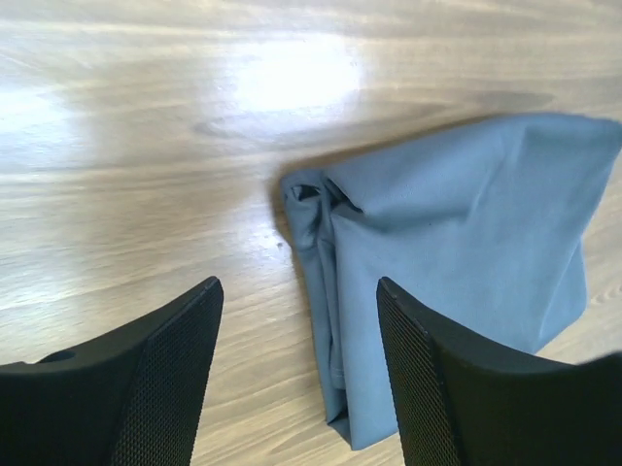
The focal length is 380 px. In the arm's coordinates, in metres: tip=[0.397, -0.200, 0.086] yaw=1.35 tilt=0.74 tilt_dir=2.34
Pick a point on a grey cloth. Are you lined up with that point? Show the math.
Grey cloth: at (471, 214)
Where the gripper would land if it went straight down: (247, 242)
Gap right in the picture ≈ 0.133 m
Gap up in the picture ≈ 0.008 m
Picture right, in the arm's axes = (cos(yaw), sin(yaw)) = (cos(1.35), sin(1.35)) = (0.219, 0.976)
Picture up, in the arm's axes = (-sin(yaw), cos(yaw)) = (-0.976, 0.219)
Move = gap right * picture right + gap up * picture up = 0.133 * (0.219, 0.976) + 0.008 * (-0.976, 0.219) = (0.021, 0.132) m
New position = tip + move = (0.397, -0.200) + (0.021, 0.132) = (0.418, -0.068) m
Distance to move = sqrt(0.021^2 + 0.132^2) = 0.134 m
Lined up (within 0.02 m)? 0.134 >= 0.02, so no
